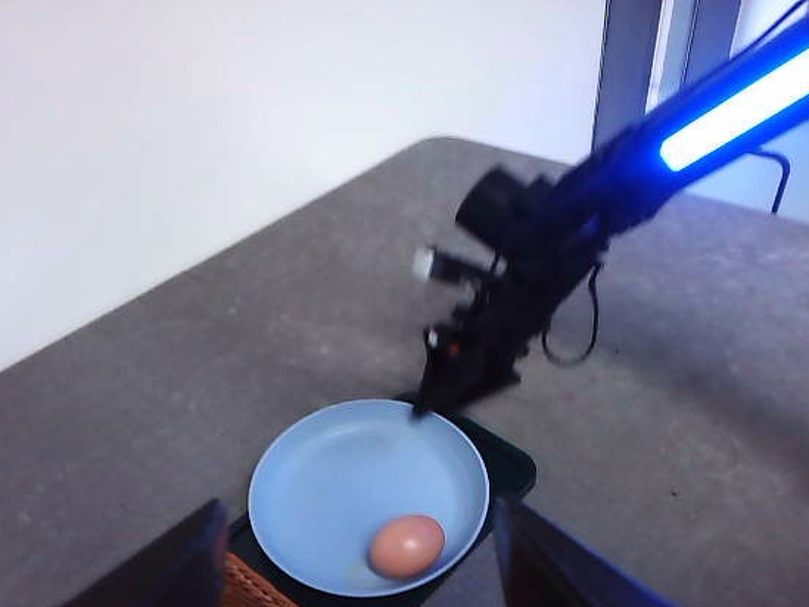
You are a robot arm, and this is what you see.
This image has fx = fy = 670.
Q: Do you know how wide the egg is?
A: 2.3 in.
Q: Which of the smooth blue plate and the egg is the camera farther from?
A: The smooth blue plate.
